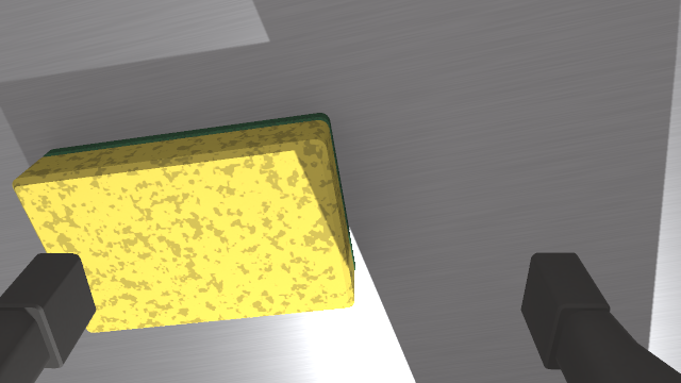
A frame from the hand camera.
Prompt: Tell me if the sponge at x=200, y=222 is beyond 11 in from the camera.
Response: No.

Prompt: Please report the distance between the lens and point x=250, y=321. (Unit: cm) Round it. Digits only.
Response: 24

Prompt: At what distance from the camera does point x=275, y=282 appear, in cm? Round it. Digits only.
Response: 19

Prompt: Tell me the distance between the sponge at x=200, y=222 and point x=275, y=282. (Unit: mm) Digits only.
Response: 35

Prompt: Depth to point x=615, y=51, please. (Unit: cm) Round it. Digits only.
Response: 17

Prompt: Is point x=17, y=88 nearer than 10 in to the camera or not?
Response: Yes.

